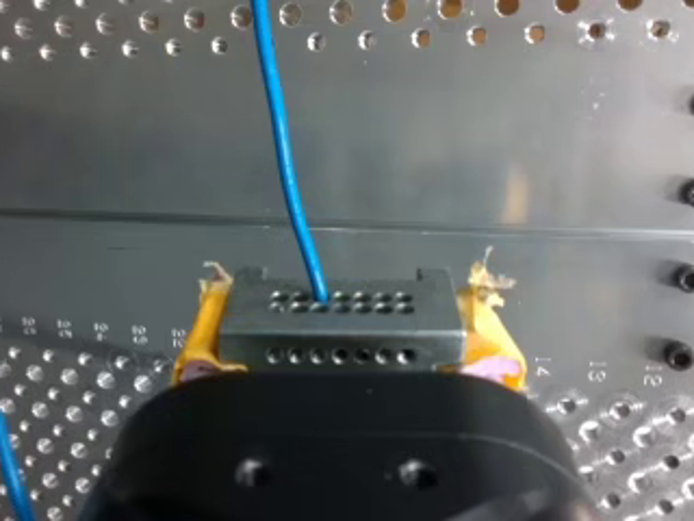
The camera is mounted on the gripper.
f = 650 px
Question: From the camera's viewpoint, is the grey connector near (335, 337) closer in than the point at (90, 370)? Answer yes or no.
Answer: Yes.

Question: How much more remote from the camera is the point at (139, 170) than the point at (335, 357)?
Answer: About 19.4cm.

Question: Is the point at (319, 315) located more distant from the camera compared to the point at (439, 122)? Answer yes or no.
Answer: No.

